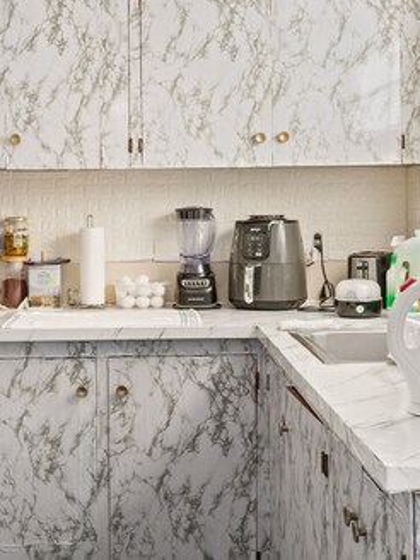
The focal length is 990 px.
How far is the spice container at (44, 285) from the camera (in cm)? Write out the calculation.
Edges: (47, 260), (47, 306)
Real size ≈ 17.8 cm
Size in pixels = 306 − 260 = 46 px
Depth = focal length × real size ÷ size in pixels = 990 × 17.8 ÷ 46 = 383.1 cm
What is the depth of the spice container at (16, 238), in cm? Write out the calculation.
Edges: (15, 216), (15, 260)
Real size ≈ 17.5 cm
Size in pixels = 260 − 216 = 44 px
Depth = focal length × real size ÷ size in pixels = 990 × 17.5 ÷ 44 = 393.8 cm
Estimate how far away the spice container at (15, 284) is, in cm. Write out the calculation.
Edges: (13, 260), (13, 308)
Real size ≈ 18.8 cm
Size in pixels = 308 − 260 = 48 px
Depth = focal length × real size ÷ size in pixels = 990 × 18.8 ÷ 48 = 387.8 cm
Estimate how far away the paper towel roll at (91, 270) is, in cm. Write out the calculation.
Edges: (92, 225), (92, 307)
Real size ≈ 31.9 cm
Size in pixels = 307 − 225 = 82 px
Depth = focal length × real size ÷ size in pixels = 990 × 31.9 ÷ 82 = 385.1 cm
